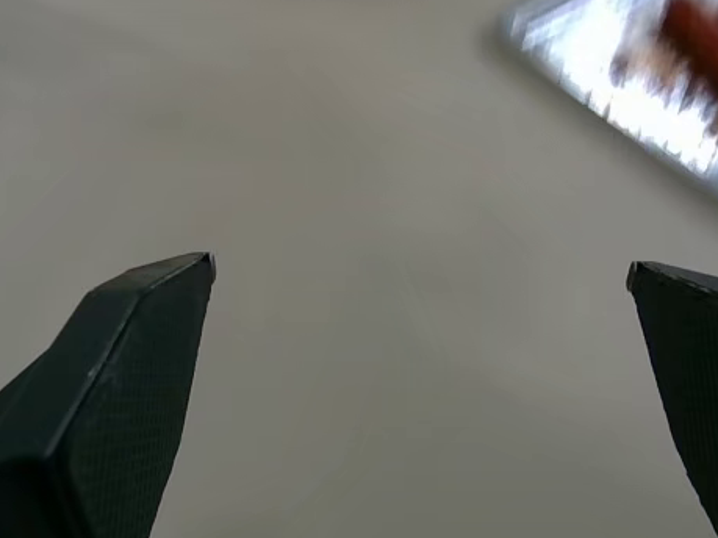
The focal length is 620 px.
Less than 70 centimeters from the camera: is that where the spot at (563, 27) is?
yep
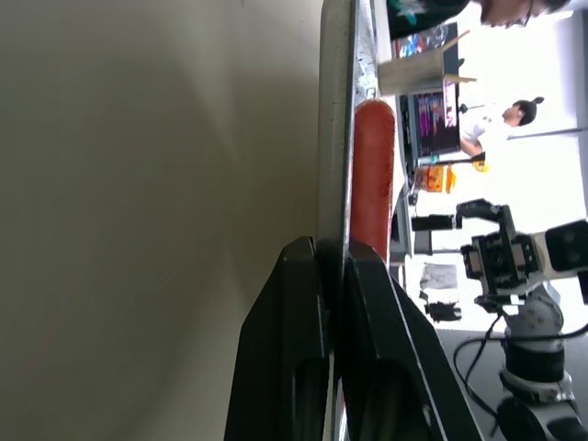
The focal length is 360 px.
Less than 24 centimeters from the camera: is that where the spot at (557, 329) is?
nope
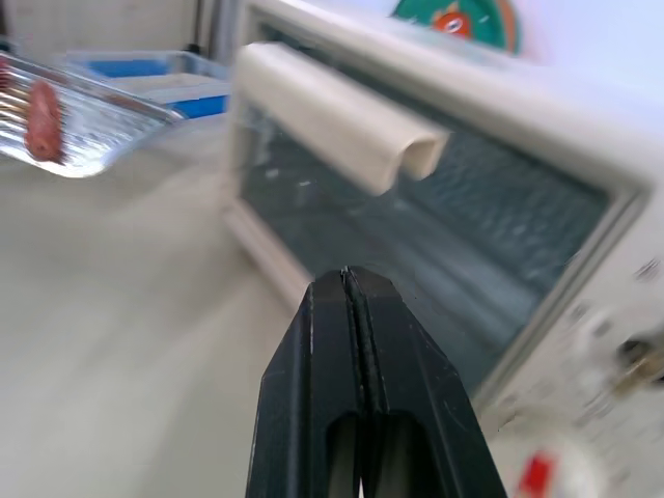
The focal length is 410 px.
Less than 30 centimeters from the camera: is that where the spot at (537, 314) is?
yep
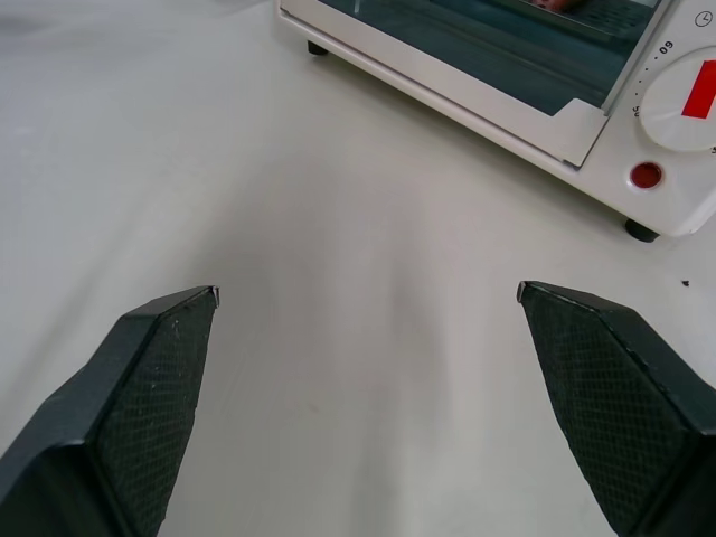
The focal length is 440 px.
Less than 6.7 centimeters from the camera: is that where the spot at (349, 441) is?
nope
